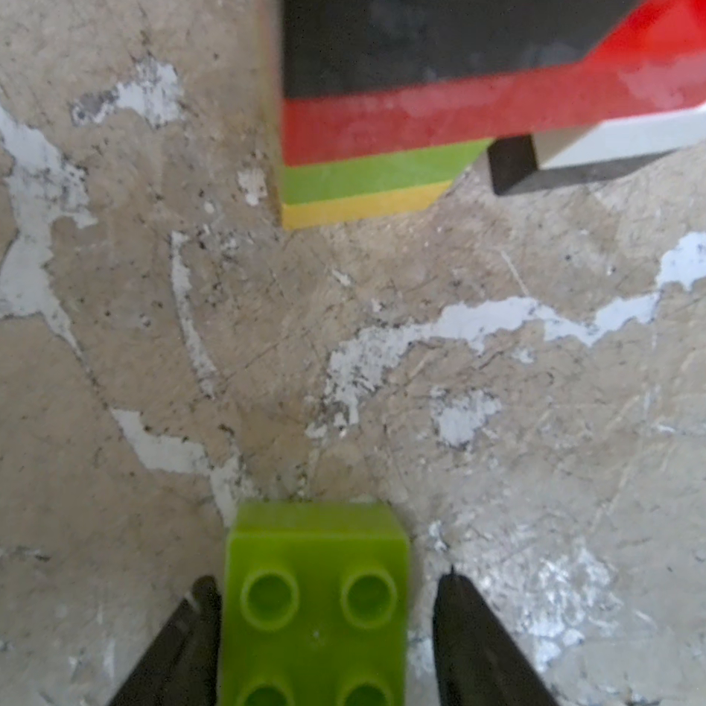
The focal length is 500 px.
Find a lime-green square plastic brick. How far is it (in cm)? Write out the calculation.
Location: (316, 564)
Endpoints: (223, 620), (405, 626)
Size in the image = √((405 − 223)² + (626 − 620)²) = 182 px
Physical size ≈ 3.1 cm
Depth = focal length × physical size ÷ size in the image = 500 × 3.1 ÷ 182 = 8.5 cm
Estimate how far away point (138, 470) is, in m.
0.102
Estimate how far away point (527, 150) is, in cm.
9.7
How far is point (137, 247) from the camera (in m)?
0.104
